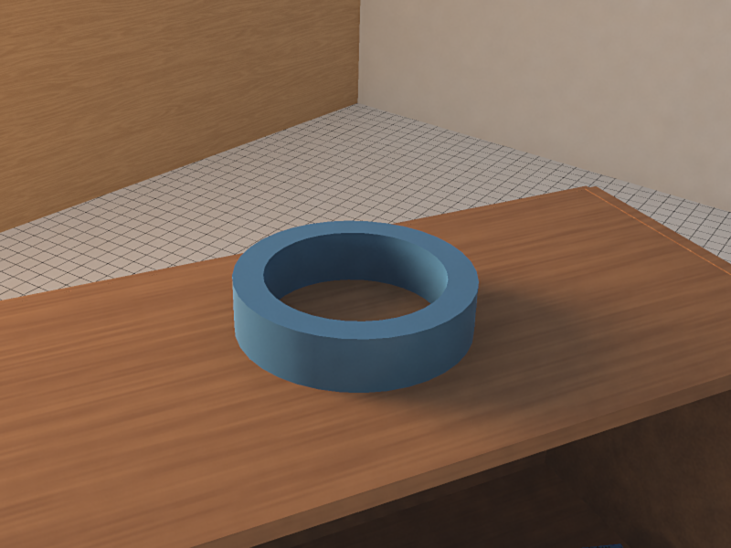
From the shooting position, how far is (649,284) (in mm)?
446

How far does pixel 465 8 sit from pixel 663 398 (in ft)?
12.040

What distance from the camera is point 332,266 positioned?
0.437m

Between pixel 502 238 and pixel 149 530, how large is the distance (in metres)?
0.249

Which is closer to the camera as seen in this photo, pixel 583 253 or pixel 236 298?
pixel 236 298

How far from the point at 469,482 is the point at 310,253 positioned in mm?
246

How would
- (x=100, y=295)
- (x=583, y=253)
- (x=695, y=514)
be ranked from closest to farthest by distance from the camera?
(x=100, y=295)
(x=583, y=253)
(x=695, y=514)

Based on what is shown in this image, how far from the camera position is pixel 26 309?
0.411m

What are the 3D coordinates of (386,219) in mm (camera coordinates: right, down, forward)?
(74, -187, 3317)

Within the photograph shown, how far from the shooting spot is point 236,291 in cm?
38.1

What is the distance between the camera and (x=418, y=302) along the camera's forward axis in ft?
1.395

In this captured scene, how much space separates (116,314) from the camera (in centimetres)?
40.9

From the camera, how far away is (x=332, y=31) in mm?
4102

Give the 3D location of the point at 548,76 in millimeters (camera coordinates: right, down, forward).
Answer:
(709, -765, 3724)

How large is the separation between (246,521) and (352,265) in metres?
0.161

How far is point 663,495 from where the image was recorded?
20.94 inches

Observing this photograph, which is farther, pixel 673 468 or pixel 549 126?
pixel 549 126

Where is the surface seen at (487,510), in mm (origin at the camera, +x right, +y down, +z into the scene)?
(75, 146, 594)

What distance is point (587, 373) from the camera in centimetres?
38.0

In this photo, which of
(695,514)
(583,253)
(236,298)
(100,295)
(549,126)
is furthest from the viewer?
(549,126)

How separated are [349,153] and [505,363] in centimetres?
350.2

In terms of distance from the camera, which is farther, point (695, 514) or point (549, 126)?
point (549, 126)

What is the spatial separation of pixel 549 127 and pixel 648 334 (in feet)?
11.492
